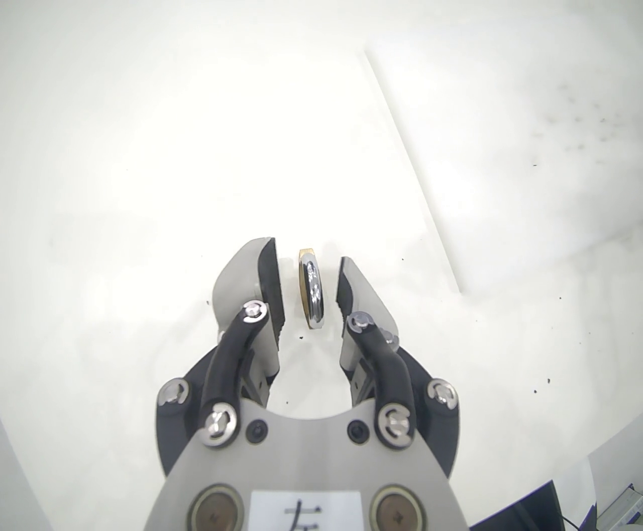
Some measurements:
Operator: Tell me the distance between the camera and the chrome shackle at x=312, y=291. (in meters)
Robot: about 0.118 m
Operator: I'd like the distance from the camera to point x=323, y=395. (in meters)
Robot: about 0.164 m
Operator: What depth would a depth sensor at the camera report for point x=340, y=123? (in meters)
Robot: about 0.168 m
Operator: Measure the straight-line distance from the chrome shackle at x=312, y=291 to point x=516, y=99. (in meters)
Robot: about 0.220 m
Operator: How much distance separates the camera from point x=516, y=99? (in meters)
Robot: about 0.173 m
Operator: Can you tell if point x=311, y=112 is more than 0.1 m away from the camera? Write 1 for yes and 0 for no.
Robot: 1
